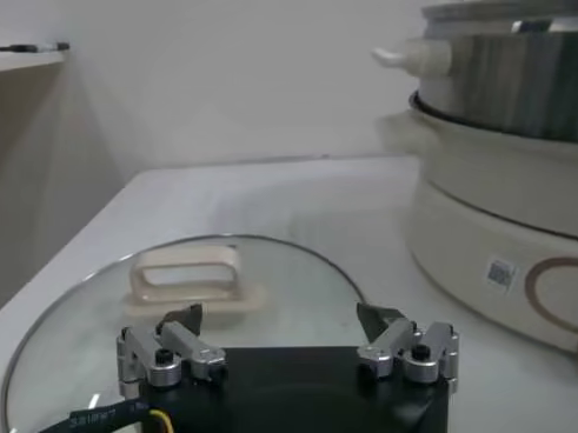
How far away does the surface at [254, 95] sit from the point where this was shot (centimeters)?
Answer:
63.5
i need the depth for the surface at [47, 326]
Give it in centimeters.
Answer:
31.9
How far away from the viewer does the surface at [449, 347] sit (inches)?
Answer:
6.6
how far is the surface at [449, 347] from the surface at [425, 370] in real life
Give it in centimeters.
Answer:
2.4
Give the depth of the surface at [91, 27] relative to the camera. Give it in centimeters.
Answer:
59.3
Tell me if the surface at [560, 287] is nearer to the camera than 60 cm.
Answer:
Yes.
